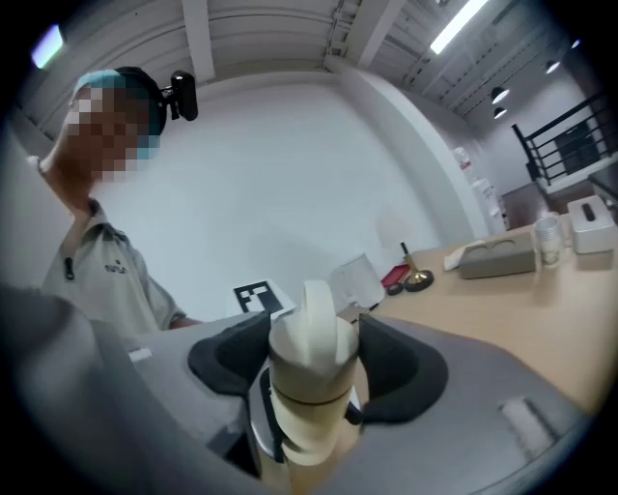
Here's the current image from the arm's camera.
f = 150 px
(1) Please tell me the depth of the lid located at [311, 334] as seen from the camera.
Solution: 6.6 cm.
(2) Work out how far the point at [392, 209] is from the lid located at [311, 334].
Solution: 50.9 cm.
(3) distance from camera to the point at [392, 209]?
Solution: 46.2 cm.
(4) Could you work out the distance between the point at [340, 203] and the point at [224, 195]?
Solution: 60.7 cm.
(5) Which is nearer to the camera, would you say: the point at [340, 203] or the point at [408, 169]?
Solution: The point at [340, 203].
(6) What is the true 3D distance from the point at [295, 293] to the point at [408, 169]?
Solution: 126.9 cm.
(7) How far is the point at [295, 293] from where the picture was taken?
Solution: 63.7 cm.
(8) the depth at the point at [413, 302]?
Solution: 42.7 cm.
